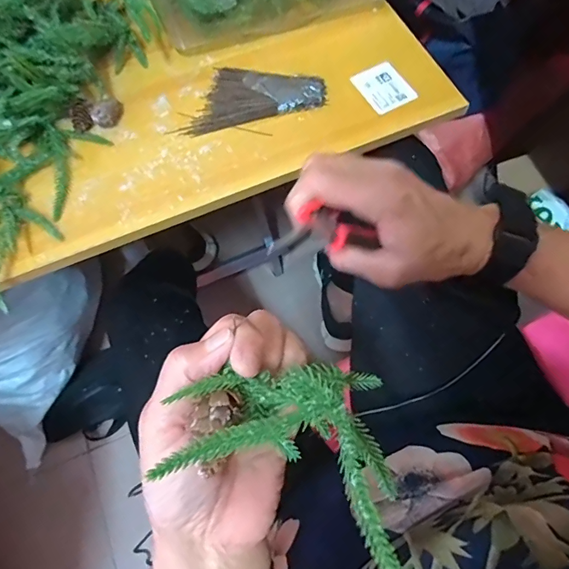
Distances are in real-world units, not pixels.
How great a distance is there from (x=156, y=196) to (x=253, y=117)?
13.0 cm

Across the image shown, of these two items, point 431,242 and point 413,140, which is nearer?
point 431,242

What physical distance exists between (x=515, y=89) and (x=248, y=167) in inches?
26.93

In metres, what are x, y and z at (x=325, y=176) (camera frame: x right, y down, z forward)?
(0.024, -0.064, 0.260)

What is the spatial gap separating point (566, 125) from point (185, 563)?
96.4cm

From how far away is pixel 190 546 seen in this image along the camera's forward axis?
19.8 centimetres

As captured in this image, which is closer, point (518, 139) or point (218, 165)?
point (218, 165)

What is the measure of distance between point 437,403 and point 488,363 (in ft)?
0.24

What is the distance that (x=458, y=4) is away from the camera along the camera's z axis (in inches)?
29.14

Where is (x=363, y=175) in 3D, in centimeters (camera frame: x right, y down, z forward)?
(4.6, -6.4, 25.7)

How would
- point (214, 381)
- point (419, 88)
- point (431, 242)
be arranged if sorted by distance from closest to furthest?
point (214, 381) → point (431, 242) → point (419, 88)

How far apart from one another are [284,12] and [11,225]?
370mm

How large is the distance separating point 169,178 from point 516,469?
14.88 inches

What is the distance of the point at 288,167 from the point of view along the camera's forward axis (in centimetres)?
43.7

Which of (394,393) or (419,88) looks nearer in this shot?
(394,393)

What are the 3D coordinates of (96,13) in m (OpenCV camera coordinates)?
(-0.199, -0.286, 0.462)

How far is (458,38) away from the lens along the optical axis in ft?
2.12

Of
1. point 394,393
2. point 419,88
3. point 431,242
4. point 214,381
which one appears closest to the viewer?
point 214,381

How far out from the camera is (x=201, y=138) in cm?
44.2

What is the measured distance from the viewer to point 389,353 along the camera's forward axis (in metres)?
0.45

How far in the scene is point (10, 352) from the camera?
0.68m

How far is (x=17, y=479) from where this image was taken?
978mm

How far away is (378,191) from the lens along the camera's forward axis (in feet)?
0.83
